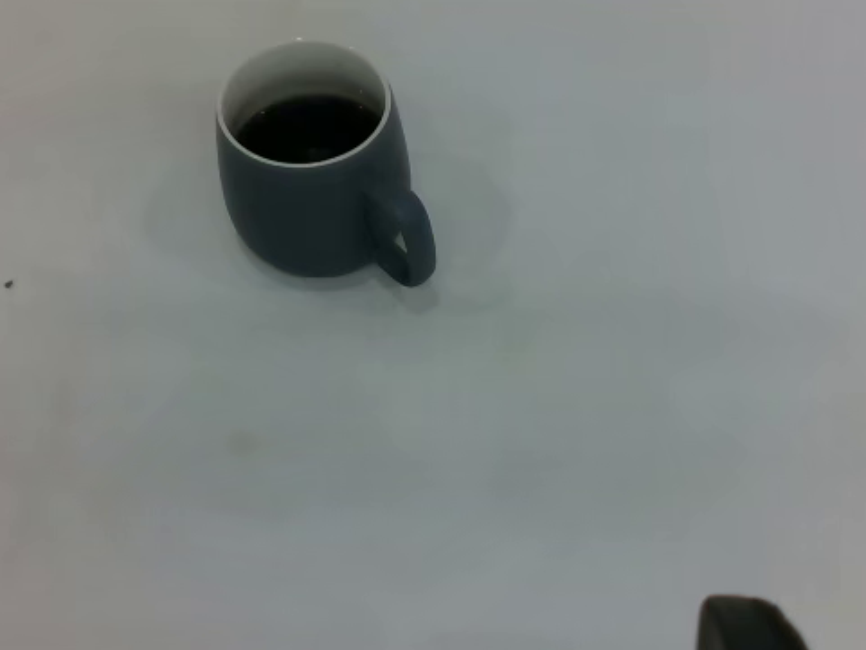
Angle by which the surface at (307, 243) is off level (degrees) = 89
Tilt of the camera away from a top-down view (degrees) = 32
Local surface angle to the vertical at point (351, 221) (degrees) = 1
